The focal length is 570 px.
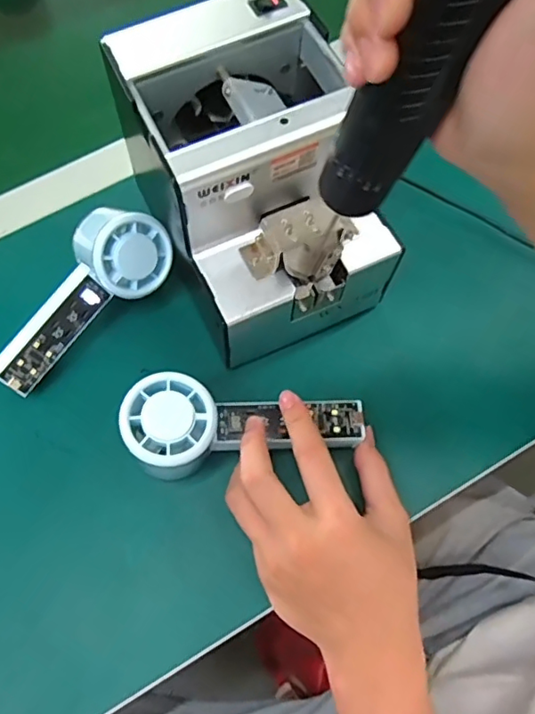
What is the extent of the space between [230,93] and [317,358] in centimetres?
19.3

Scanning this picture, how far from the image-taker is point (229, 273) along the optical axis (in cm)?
35.0

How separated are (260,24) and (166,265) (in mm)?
161

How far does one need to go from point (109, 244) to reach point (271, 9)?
175mm

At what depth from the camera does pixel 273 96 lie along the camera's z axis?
35.5 cm

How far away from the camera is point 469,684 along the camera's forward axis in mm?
433

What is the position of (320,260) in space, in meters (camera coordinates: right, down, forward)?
(0.032, -0.060, 0.353)

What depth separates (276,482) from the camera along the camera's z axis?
12.46 inches

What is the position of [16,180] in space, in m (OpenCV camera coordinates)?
(-0.428, -0.301, 0.928)

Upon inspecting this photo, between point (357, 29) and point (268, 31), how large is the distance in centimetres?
16.9

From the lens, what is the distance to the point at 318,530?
12.39 inches

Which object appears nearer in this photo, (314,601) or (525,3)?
(525,3)

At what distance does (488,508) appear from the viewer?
1.734 feet

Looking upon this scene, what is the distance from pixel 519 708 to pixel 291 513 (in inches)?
9.85

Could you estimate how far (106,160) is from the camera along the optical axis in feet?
1.559

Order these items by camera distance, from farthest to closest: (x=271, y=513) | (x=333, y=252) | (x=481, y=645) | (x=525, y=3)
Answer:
(x=481, y=645) → (x=333, y=252) → (x=271, y=513) → (x=525, y=3)

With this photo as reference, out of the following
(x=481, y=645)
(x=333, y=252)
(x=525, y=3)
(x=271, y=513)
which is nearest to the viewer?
(x=525, y=3)

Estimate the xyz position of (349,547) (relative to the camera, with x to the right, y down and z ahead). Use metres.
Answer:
(0.044, 0.104, 0.315)

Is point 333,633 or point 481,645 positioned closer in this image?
point 333,633

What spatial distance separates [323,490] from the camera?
1.068ft

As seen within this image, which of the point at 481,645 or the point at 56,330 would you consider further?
the point at 481,645

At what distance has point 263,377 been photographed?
16.50 inches

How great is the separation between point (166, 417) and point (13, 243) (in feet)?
0.736
